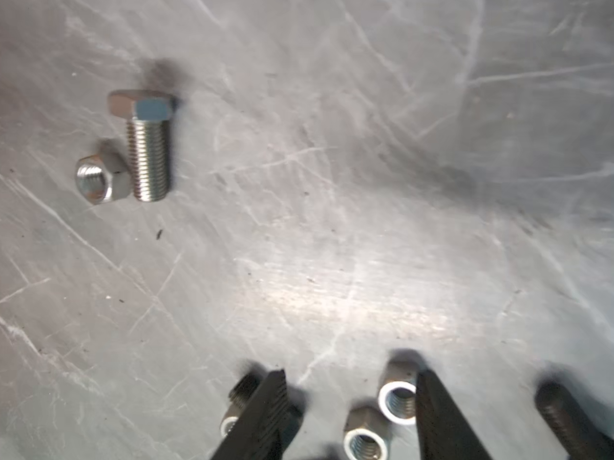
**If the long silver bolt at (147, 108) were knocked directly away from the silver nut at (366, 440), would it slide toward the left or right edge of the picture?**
left

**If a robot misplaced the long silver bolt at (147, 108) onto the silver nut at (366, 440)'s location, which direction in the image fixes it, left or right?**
left

